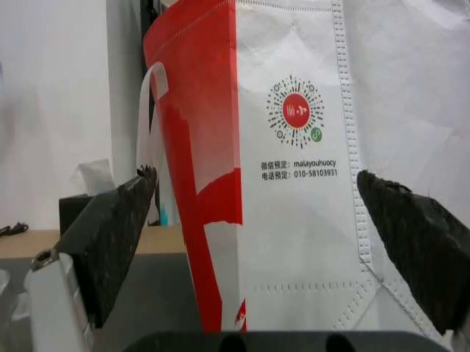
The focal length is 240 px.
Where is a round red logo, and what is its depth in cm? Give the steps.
Location: (296, 108)
Edge pixels: (282, 110), (310, 110)
Apparent size = 310 − 282 = 28 px
Actual size ≈ 2.2 cm
Distance = focal length × actual size / apparent size = 240 × 2.2 / 28 = 18.9 cm
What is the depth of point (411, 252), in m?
0.087
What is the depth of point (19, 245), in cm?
69.1
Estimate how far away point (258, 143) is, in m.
0.189
